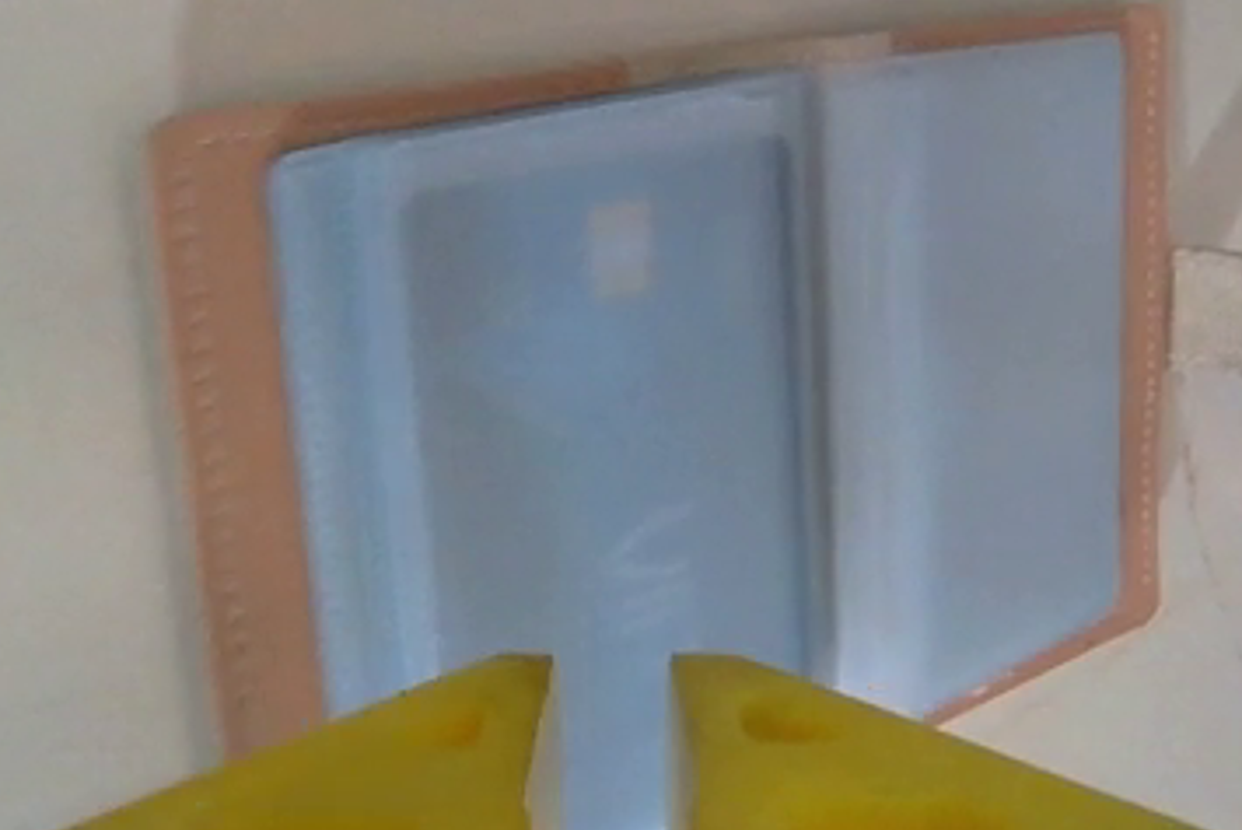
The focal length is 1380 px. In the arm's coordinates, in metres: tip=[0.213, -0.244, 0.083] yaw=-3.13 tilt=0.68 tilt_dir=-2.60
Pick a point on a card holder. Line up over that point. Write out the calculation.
Card holder: pixel (222, 429)
Where the gripper would land: (269, 485)
Gap right in the picture ≈ -0.004 m
Gap up in the picture ≈ 0.006 m
Picture right, in the arm's axes = (cos(yaw), sin(yaw)) = (cos(-3.13), sin(-3.13)) = (-1.000, -0.012)
Picture up, in the arm's axes = (-sin(yaw), cos(yaw)) = (0.012, -1.000)
Move = gap right × picture right + gap up × picture up = -0.004 × (-1.000, -0.012) + 0.006 × (0.012, -1.000) = (0.004, -0.006) m
New position = tip + move = (0.213, -0.244) + (0.004, -0.006) = (0.217, -0.250) m
Length of the move = √(0.004² + (-0.006)²) = 0.007 m
Lined up before the move (within 0.02 m)? 0.007 < 0.02, so yes
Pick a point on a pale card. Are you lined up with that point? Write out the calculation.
Pale card: pixel (596, 429)
Where the gripper would land: (269, 485)
Gap right in the picture ≈ 0.037 m
Gap up in the picture ≈ 0.002 m
Picture right, in the arm's axes = (cos(yaw), sin(yaw)) = (cos(-3.13), sin(-3.13)) = (-1.000, -0.012)
Picture up, in the arm's axes = (-sin(yaw), cos(yaw)) = (0.012, -1.000)
Move = gap right × picture right + gap up × picture up = 0.037 × (-1.000, -0.012) + 0.002 × (0.012, -1.000) = (-0.037, -0.002) m
New position = tip + move = (0.213, -0.244) + (-0.037, -0.002) = (0.176, -0.246) m
Length of the move = √((-0.037)² + (-0.002)²) = 0.037 m
Lined up (within 0.02 m)? 0.037 ≥ 0.02, so no
